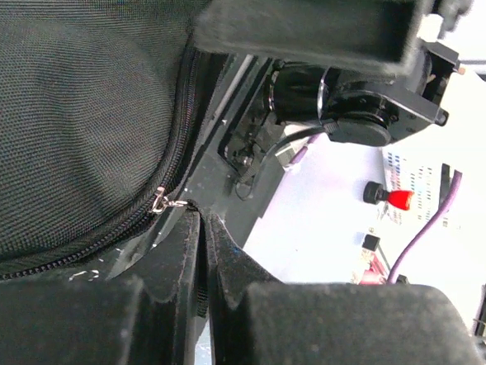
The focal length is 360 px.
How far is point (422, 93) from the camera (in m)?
0.265
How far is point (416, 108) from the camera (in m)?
0.254
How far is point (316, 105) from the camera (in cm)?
31.4
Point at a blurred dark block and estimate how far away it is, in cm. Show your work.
Position in the image: (326, 16)
Opposite edges: (195, 24), (420, 24)
Span in the image = 420 − 195 = 225 px
True span ≈ 8.0 cm
Depth = focal length × true span ÷ span in the image = 360 × 8.0 ÷ 225 = 12.8 cm
